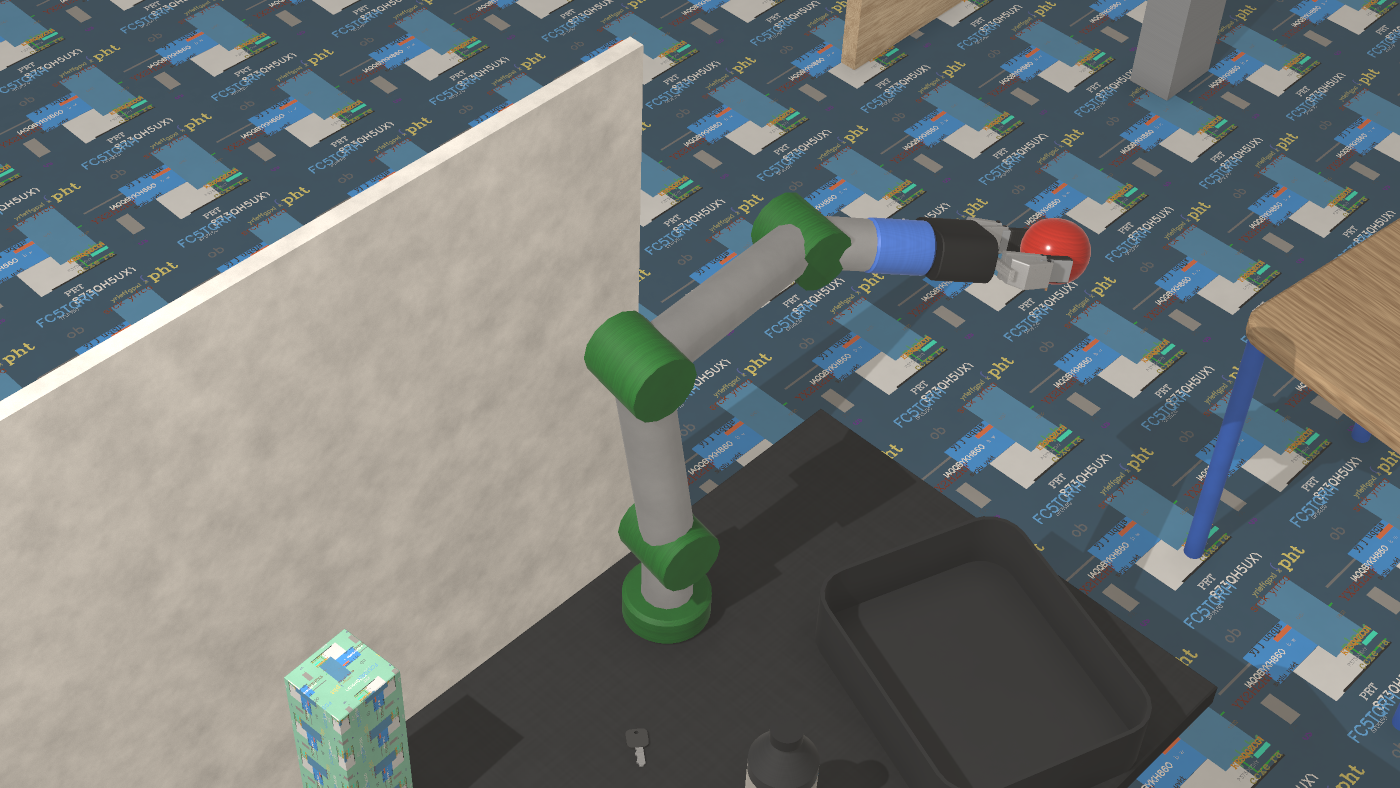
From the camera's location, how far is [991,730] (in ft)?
6.743

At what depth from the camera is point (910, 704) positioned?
2073 millimetres

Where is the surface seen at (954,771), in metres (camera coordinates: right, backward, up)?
(0.240, -2.021, -0.355)

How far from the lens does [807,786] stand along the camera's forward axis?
1.893 m

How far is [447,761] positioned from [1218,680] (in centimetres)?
134.1

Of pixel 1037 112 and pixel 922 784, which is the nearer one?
pixel 922 784

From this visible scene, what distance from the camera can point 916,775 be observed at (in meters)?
1.984

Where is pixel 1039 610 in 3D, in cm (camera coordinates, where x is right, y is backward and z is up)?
(34.1, -215.8, -21.8)

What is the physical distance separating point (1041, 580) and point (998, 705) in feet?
0.456

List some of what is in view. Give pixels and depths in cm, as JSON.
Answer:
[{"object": "key", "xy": [637, 743], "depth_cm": 203.1}]

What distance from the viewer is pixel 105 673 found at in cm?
215.4

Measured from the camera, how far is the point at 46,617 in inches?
80.33

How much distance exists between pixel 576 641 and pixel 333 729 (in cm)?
36.7

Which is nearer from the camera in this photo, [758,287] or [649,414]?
[649,414]

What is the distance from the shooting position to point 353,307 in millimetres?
2134

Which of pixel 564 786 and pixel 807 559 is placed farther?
pixel 807 559

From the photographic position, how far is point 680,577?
205.1cm

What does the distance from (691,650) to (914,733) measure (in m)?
0.234
